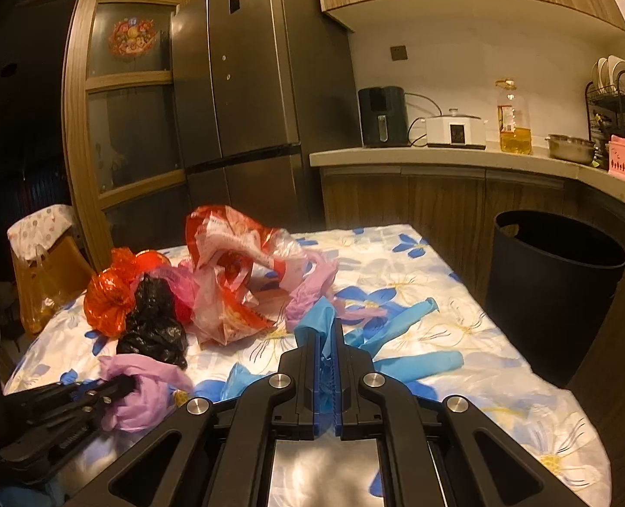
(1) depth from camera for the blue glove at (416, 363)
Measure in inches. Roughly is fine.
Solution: 8 inches or so.
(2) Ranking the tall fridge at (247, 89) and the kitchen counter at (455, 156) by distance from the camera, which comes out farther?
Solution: It would be the tall fridge.
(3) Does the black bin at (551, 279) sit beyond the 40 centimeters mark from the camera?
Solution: No
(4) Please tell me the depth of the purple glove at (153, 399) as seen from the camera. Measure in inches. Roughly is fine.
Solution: 6 inches, roughly.
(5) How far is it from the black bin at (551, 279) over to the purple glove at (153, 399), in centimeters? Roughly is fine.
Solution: It comes to 39 centimeters.
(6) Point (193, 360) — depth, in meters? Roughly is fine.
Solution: 0.24 meters.
